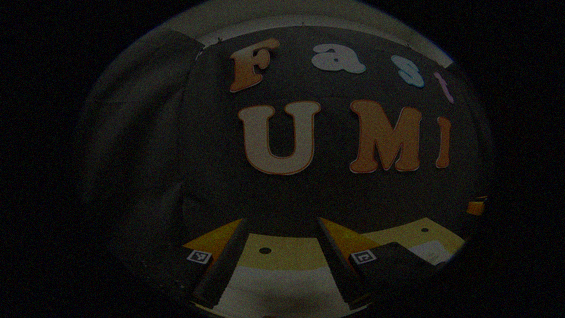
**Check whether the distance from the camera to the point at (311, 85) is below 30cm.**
No.

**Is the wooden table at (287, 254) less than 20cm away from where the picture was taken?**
No.

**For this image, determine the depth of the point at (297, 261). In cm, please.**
46.7cm.

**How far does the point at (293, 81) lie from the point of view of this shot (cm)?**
58.8cm.

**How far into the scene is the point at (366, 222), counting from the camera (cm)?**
55.3cm.

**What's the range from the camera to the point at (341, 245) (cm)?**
8.1cm.

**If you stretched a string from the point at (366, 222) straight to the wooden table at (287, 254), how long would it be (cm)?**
41.9cm.

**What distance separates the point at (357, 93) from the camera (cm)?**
52.2cm.

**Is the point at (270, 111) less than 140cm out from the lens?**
Yes.

